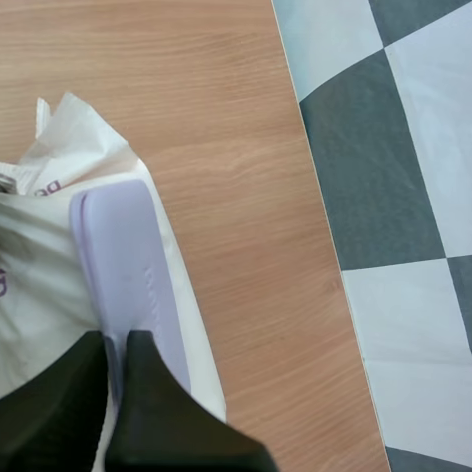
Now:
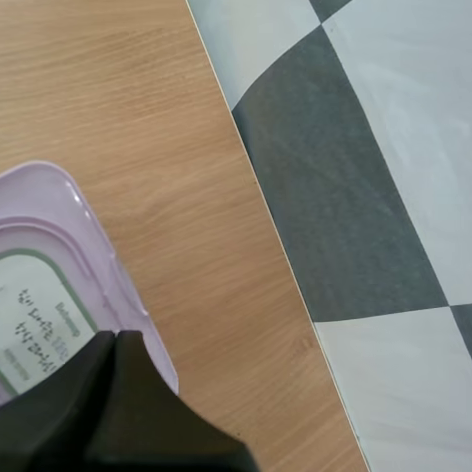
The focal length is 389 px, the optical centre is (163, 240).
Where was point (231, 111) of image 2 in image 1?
[299, 103]
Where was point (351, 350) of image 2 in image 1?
[368, 292]
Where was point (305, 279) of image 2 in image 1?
[339, 237]
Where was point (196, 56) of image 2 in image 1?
[278, 58]
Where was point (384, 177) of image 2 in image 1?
[413, 163]
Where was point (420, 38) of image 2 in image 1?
[454, 68]
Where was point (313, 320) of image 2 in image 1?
[341, 268]
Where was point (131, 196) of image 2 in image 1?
[225, 157]
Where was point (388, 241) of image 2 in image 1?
[409, 209]
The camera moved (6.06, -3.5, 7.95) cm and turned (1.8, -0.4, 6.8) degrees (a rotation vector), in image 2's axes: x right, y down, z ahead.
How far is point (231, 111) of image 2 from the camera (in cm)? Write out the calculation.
In image 1: (299, 103)
Lens distortion: small
Without the rotation = (299, 103) rotated by (-1.8, 0.4, -6.8) degrees = (284, 101)
Shift in x = 284 − 231 = 53 px
Pixels from centre = 284 − 163 = 121 px
Depth = (focal length × move right − pixels from centre × move ahead) ÷ shift = (389 × 6.06 − 121 × 7.95) ÷ 53 = (2357.34 − 961.95) ÷ 53 = 1395.39 ÷ 53 = 26.3 cm
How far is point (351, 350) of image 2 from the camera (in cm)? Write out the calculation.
In image 1: (368, 292)
Lens distortion: small
Without the rotation = (368, 292) rotated by (-1.8, 0.4, -6.8) degrees = (378, 280)
Shift in y = 280 − 350 = -70 px
Pixels from centre = 280 − 240 = 40 px
Depth = (focal length × move down − pixels from centre × move ahead) ÷ shift = (389 × (-3.5) − 40 × 7.95) ÷ (-70) = (-1361.5 − 318) ÷ (-70) = -1679.5 ÷ (-70) = 24.0 cm
